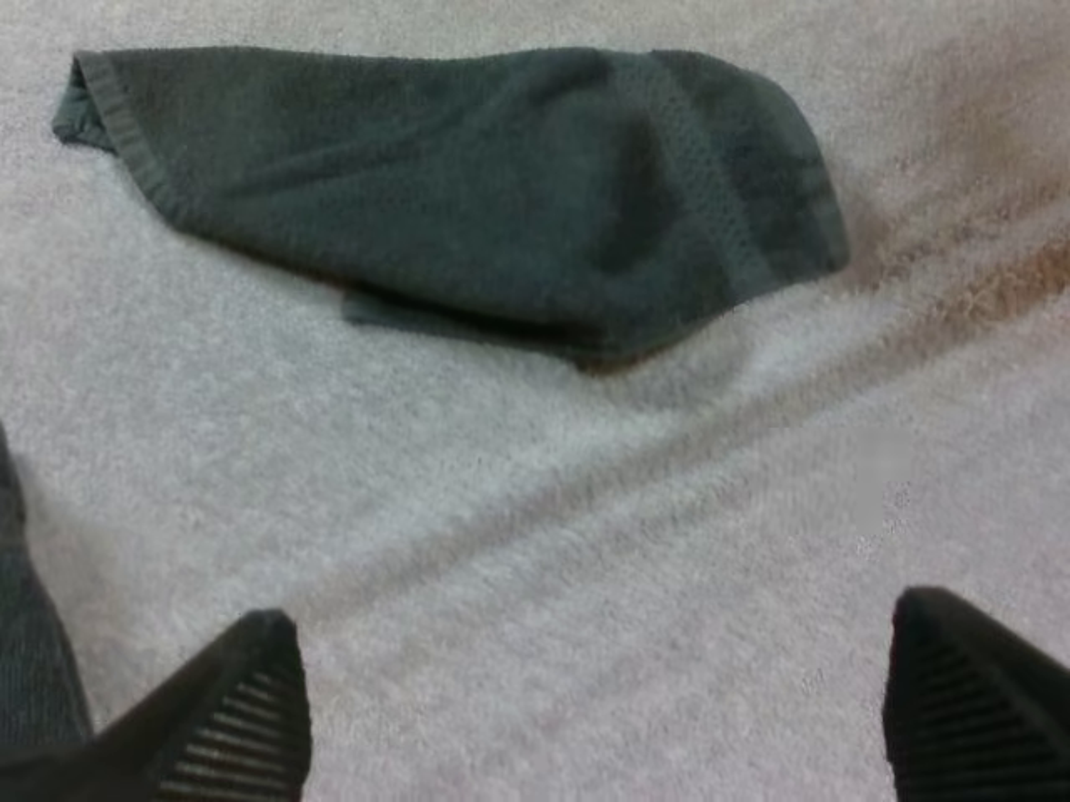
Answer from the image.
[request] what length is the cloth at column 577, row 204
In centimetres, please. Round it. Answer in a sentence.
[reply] Along its longest axis, the cloth at column 577, row 204 measures 30 cm.
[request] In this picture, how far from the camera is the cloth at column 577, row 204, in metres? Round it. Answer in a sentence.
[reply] The cloth at column 577, row 204 appears at a camera distance of 0.44 m.
